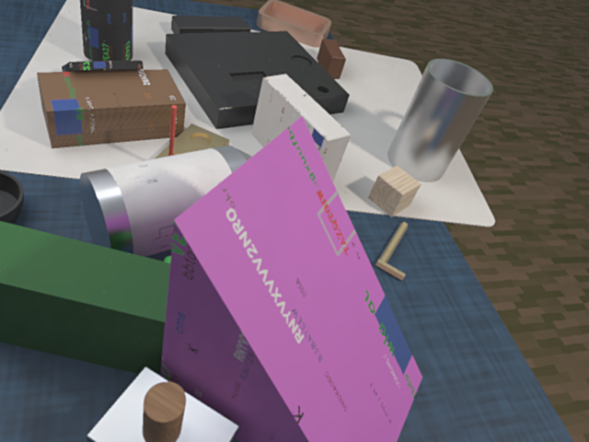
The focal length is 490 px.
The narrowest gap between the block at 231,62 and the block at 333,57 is 0.021 m.
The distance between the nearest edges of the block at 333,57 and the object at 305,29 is 0.036 m.
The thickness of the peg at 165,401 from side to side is 0.021 m.
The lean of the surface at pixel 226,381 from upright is 0°.
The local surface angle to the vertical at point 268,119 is 0°.
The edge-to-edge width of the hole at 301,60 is 0.028 m.
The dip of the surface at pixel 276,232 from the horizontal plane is 46°.
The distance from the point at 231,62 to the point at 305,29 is 0.177 m.
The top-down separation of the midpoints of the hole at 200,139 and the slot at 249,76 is 0.118 m.
